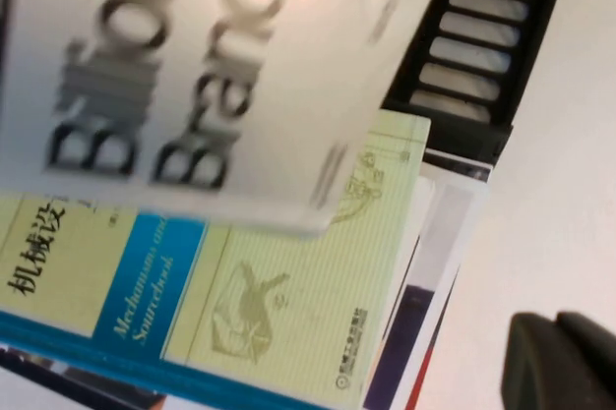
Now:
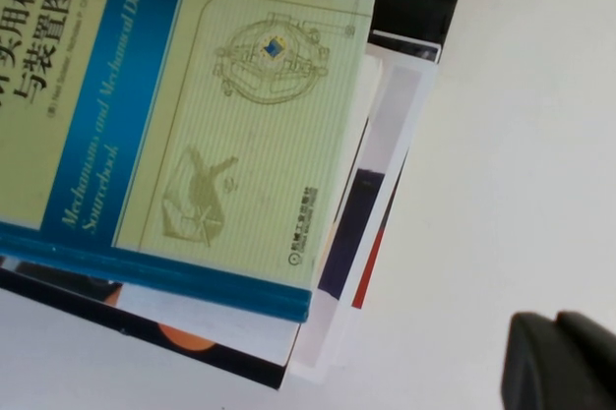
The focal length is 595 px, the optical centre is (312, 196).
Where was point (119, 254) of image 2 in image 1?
[166, 366]
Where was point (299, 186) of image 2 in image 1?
[349, 306]
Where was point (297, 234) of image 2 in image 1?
[346, 356]
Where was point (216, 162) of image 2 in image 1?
[268, 278]
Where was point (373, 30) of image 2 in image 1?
[426, 151]
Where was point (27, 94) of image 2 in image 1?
[90, 204]
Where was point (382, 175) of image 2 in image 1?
[432, 292]
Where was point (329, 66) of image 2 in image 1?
[383, 189]
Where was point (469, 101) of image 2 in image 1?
[520, 219]
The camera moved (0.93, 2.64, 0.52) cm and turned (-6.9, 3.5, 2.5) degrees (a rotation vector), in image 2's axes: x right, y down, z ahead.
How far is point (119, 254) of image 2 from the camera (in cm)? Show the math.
Match in image 1: (166, 366)
Lens distortion: small
With the camera's turn undone = (166, 366) rotated by (6.9, -3.5, -2.5) degrees = (137, 300)
Parallax in y = 300 - 254 = 46 px
Pixels from centre = 300 - 196 = 104 px
Depth = (focal length × move down - pixels from centre × move ahead) / parallax = (595 × 2.64 - 104 × 0.52) / 46 = (1570.8 - 54.08) / 46 = 1516.72 / 46 = 33.0 cm
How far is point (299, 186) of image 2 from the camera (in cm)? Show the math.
Match in image 1: (349, 306)
Lens distortion: small
With the camera's turn undone = (349, 306) rotated by (6.9, -3.5, -2.5) degrees = (315, 232)
Parallax in y = 232 - 186 = 46 px
Pixels from centre = 232 - 196 = 36 px
Depth = (focal length × move down - pixels from centre × move ahead) / parallax = (595 × 2.64 - 36 × 0.52) / 46 = (1570.8 - 18.72) / 46 = 1552.08 / 46 = 33.7 cm
